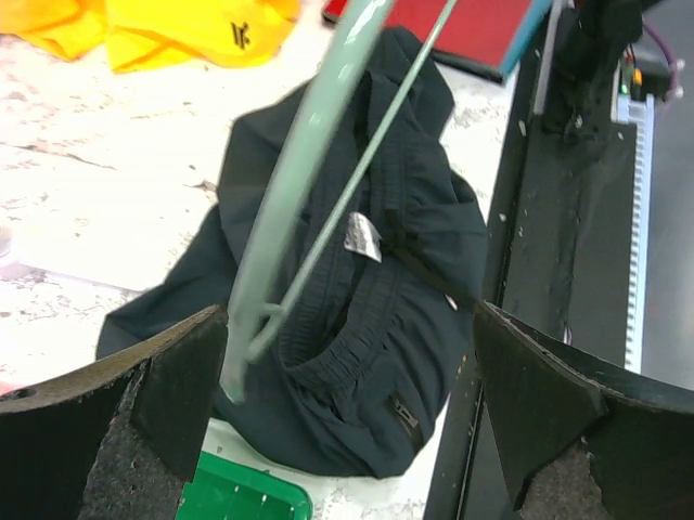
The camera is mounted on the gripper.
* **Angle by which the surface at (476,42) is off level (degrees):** 0
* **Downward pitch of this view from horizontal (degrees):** 67
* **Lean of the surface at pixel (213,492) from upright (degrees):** 81
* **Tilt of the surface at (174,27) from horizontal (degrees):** 9
